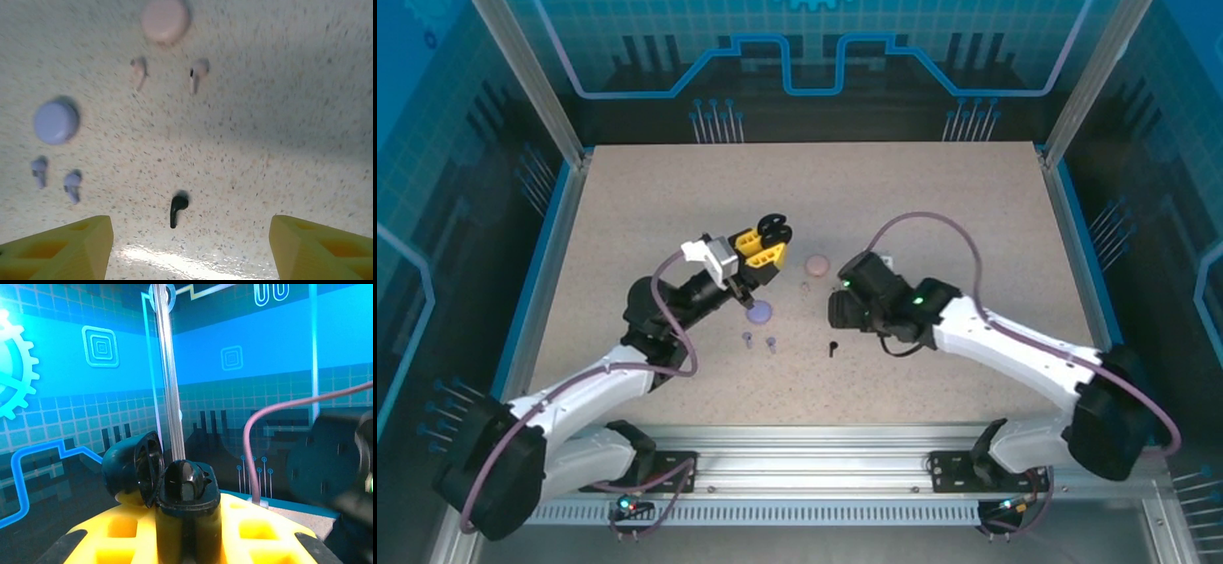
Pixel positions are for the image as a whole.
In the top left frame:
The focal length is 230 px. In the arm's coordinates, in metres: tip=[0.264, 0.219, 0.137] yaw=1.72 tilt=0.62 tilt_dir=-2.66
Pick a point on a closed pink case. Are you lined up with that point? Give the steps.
Closed pink case: pixel (166, 19)
Where the gripper would land if it went straight down: (220, 195)
Offset right in the picture ≈ -0.045 m
Offset up in the picture ≈ 0.167 m
Picture right, in the arm's axes = (cos(yaw), sin(yaw)) = (cos(1.72), sin(1.72)) = (-0.149, 0.989)
Picture up, in the arm's axes = (-sin(yaw), cos(yaw)) = (-0.989, -0.149)
Move = offset right · picture right + offset up · picture up = -0.045 · (-0.149, 0.989) + 0.167 · (-0.989, -0.149) = (-0.158, -0.069) m
Goal = tip + move = (0.264, 0.219) + (-0.158, -0.069) = (0.106, 0.150) m
Length of the move = √((-0.158)² + (-0.069)²) = 0.172 m
Lined up (within 0.02 m)? 0.172 ≥ 0.02, so no
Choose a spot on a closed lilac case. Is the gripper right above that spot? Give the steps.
Closed lilac case: pixel (56, 122)
Where the gripper would land if it went straight down: (220, 195)
Offset right in the picture ≈ -0.169 m
Offset up in the picture ≈ 0.075 m
Picture right, in the arm's axes = (cos(yaw), sin(yaw)) = (cos(1.72), sin(1.72)) = (-0.149, 0.989)
Picture up, in the arm's axes = (-sin(yaw), cos(yaw)) = (-0.989, -0.149)
Move = offset right · picture right + offset up · picture up = -0.169 · (-0.149, 0.989) + 0.075 · (-0.989, -0.149) = (-0.049, -0.178) m
Goal = tip + move = (0.264, 0.219) + (-0.049, -0.178) = (0.215, 0.041) m
Length of the move = √((-0.049)² + (-0.178)²) = 0.185 m
Lined up (within 0.02 m)? 0.185 ≥ 0.02, so no
